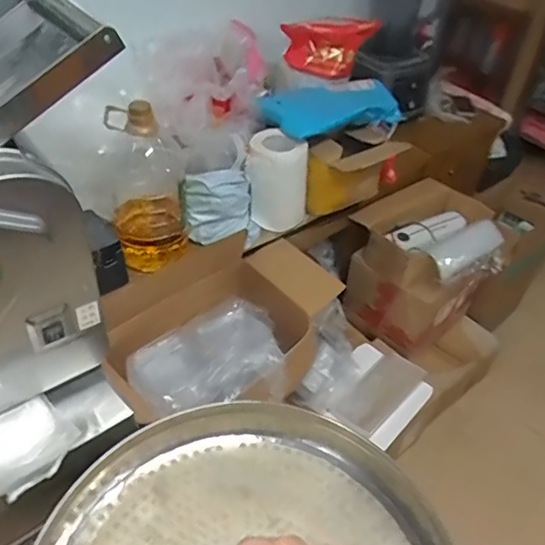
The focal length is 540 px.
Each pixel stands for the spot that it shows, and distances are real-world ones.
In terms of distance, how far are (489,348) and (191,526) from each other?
1240 millimetres

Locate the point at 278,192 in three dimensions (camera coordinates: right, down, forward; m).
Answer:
(0.015, -0.184, 1.251)

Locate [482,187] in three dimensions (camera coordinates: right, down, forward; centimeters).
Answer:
(78.3, -31.5, 201.2)

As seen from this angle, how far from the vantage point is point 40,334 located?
0.662 m

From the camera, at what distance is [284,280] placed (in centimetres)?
134.1

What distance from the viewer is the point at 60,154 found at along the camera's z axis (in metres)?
1.194

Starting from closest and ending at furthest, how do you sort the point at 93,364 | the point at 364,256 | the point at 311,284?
the point at 93,364, the point at 311,284, the point at 364,256

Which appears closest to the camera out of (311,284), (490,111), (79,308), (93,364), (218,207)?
(79,308)

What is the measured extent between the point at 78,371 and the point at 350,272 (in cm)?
97.2

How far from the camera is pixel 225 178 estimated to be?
117.0 centimetres

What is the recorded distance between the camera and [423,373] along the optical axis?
4.826 ft

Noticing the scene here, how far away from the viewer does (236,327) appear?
1.163 metres

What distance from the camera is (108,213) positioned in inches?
43.87

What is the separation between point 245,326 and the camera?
118.3 centimetres

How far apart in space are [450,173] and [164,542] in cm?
141.8

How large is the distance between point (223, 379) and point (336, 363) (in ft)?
1.195

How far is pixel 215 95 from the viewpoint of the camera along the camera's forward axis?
1234 millimetres

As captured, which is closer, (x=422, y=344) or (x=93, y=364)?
(x=93, y=364)

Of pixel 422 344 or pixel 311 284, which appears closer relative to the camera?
pixel 311 284

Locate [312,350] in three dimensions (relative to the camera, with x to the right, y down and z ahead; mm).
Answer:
(99, 193, 1338)

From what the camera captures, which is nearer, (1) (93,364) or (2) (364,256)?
(1) (93,364)

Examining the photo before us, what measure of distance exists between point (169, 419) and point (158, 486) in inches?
4.22

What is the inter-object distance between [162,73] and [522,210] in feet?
6.006
